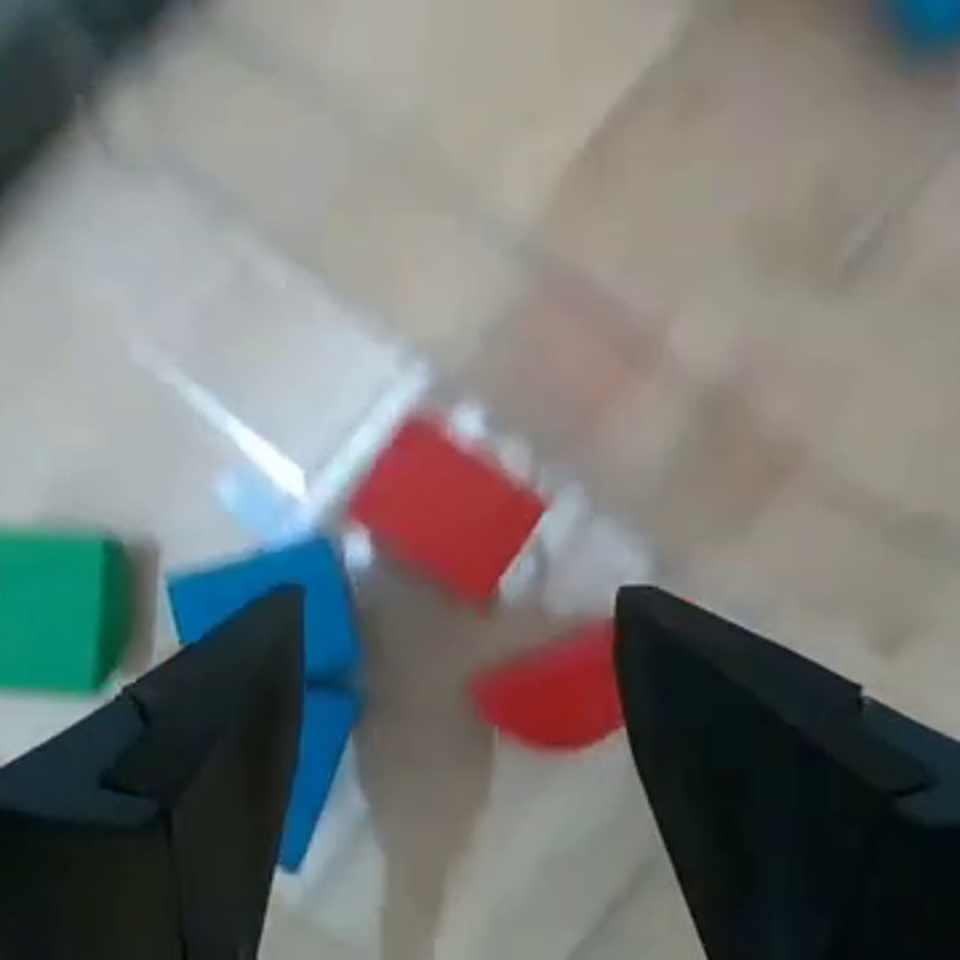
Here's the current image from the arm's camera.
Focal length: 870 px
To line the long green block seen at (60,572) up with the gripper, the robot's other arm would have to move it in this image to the right.
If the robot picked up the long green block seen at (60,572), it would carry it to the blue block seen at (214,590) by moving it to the right in the frame.
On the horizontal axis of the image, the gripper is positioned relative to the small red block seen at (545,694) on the left.
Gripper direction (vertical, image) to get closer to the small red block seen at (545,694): down.
